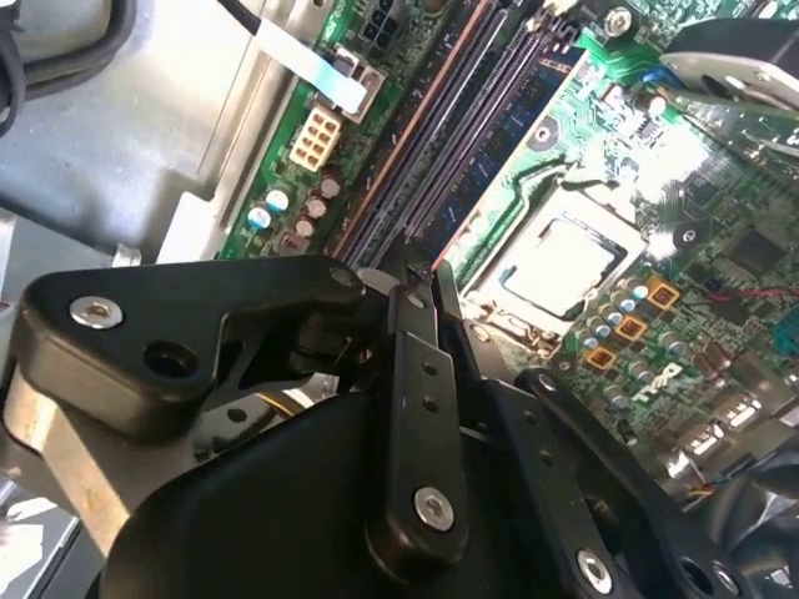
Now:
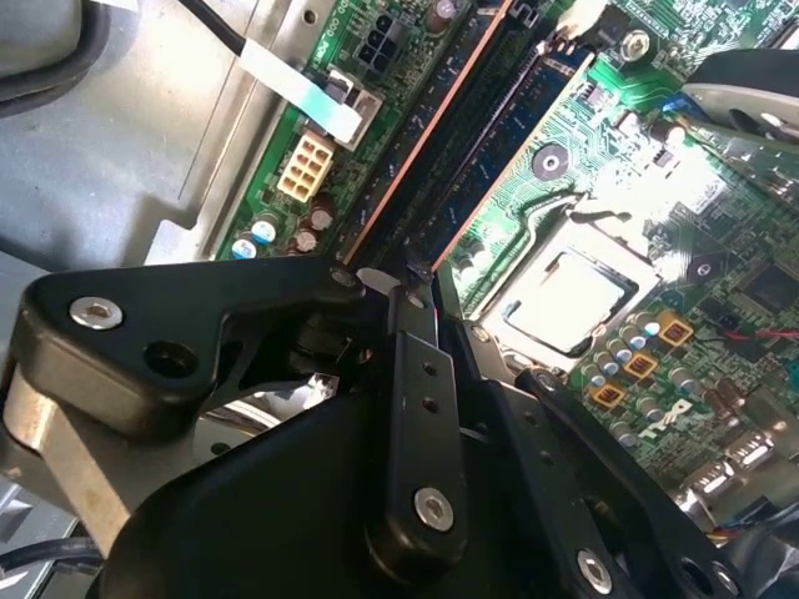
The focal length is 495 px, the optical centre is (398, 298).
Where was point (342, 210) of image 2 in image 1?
[349, 180]
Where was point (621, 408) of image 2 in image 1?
[614, 372]
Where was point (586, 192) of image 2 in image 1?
[575, 162]
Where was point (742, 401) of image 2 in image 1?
[728, 362]
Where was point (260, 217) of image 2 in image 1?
[273, 188]
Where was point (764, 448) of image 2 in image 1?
[751, 410]
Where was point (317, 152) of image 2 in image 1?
[326, 124]
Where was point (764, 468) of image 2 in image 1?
[751, 429]
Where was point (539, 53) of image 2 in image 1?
[529, 29]
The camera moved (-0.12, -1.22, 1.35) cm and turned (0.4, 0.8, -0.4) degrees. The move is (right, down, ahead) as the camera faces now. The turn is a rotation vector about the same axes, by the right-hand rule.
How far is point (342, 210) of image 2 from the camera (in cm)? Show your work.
Match in image 1: (349, 180)
Lens distortion: small
Without the rotation = (349, 180) rotated by (-0.4, -0.8, 0.4) degrees = (343, 183)
Disparity in y = 183 − 210 = -27 px
Pixels from centre = 183 − 298 = -115 px
Depth = (focal length × move down − pixels from centre × move ahead) / disparity = (495 × (-1.22) − (-115) × 1.35) / (-27) = (-603.9 − (-155.25)) / (-27) = -448.65 / (-27) = 16.6 cm
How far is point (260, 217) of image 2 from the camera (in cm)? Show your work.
Match in image 1: (273, 188)
Lens distortion: small
Without the rotation = (273, 188) rotated by (-0.4, -0.8, 0.4) degrees = (267, 190)
Disparity in y = 190 − 217 = -27 px
Pixels from centre = 190 − 298 = -108 px
Depth = (focal length × move down − pixels from centre × move ahead) / disparity = (495 × (-1.22) − (-108) × 1.35) / (-27) = (-603.9 − (-145.8)) / (-27) = -458.1 / (-27) = 17.0 cm
